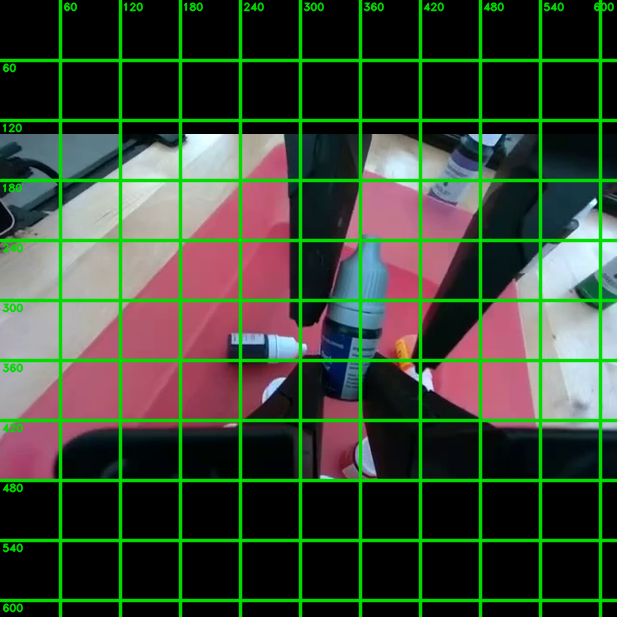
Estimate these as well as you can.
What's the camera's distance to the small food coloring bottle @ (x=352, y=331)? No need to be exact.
about 0.08 m

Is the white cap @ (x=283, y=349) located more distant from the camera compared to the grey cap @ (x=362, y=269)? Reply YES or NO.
YES

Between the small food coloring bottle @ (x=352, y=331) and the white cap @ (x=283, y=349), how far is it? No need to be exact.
about 0.11 m

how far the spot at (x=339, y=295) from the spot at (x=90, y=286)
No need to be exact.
about 0.19 m

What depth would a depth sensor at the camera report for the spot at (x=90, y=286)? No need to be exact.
about 0.20 m

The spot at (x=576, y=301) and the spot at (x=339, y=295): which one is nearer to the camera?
the spot at (x=339, y=295)

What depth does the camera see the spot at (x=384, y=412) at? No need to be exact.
about 0.07 m

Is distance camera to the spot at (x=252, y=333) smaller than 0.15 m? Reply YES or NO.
NO

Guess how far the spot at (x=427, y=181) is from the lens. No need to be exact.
about 0.39 m

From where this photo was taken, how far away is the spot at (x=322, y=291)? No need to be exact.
about 0.08 m

